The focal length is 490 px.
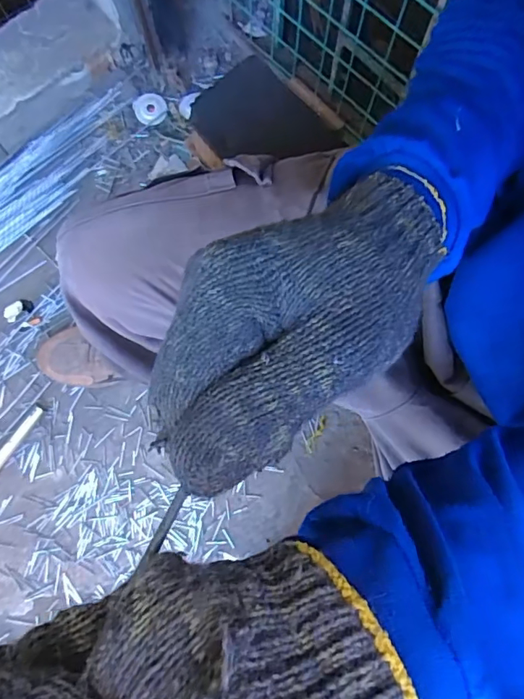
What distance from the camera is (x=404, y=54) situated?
2.224 ft

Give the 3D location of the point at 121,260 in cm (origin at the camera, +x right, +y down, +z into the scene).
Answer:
(-10.7, -6.8, 37.2)

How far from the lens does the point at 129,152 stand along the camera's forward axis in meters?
0.92

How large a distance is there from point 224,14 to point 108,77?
0.25 metres

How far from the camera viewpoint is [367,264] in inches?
6.76

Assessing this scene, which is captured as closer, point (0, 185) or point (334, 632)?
point (334, 632)

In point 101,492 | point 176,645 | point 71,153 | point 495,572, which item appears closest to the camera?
point 176,645

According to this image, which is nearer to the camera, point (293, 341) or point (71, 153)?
point (293, 341)

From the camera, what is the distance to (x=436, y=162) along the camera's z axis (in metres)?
0.21

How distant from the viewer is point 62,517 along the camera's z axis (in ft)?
2.71

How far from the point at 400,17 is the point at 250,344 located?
25.88 inches

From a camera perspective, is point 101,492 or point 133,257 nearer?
point 133,257

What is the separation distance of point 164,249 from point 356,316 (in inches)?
9.46

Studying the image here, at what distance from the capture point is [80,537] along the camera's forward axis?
820 millimetres

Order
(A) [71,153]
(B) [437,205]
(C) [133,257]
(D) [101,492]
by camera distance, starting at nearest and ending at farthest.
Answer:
(B) [437,205] < (C) [133,257] < (D) [101,492] < (A) [71,153]

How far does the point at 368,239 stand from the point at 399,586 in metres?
0.11

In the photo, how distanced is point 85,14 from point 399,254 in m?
0.98

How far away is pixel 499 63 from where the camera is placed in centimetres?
25.1

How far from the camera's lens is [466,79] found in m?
0.25

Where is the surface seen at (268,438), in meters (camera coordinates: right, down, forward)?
(0.002, 0.028, 0.154)

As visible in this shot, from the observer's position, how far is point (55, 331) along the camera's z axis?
0.87m

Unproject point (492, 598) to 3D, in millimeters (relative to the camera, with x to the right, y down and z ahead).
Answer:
(70, 76, 150)

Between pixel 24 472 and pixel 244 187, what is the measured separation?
0.69m
